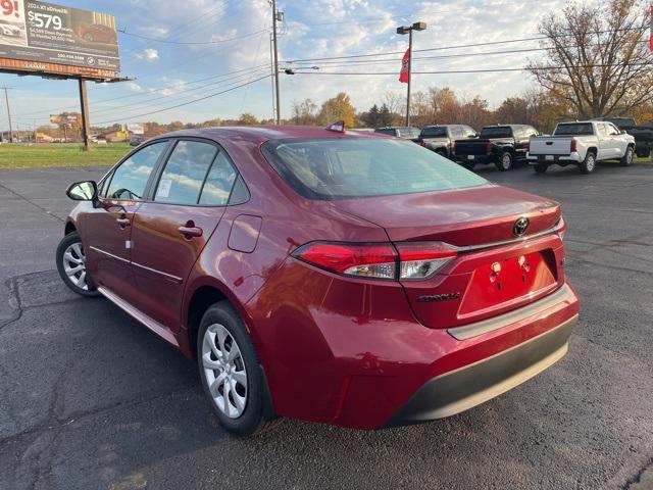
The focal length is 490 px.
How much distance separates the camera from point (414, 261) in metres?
2.05

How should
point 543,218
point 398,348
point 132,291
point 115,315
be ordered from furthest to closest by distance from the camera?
point 115,315, point 132,291, point 543,218, point 398,348

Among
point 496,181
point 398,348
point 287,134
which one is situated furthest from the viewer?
point 496,181

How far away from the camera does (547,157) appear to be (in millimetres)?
17609

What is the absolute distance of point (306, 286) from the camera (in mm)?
2139

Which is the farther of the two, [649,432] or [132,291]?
[132,291]

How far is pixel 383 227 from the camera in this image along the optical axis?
6.84 feet

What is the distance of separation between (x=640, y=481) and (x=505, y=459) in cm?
59

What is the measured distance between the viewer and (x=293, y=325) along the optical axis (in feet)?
7.15

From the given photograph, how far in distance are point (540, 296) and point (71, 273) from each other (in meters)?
4.39

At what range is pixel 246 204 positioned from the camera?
8.39 ft

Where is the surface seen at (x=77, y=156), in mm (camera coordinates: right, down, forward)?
(-17667, -6250, 34906)

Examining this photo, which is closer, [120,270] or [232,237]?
[232,237]

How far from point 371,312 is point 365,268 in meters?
0.18

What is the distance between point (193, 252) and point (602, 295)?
406 cm

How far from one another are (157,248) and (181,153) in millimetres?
663

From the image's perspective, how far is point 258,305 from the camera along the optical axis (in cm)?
232

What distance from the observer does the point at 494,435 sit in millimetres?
2684

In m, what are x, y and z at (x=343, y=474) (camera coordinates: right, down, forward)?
(0.08, 1.11, 2.38)

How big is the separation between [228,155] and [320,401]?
4.86ft

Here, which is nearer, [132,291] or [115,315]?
[132,291]

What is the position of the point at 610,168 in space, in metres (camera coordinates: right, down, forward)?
(11.62, -3.11, 20.16)

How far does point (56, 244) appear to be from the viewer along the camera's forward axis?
7359 mm
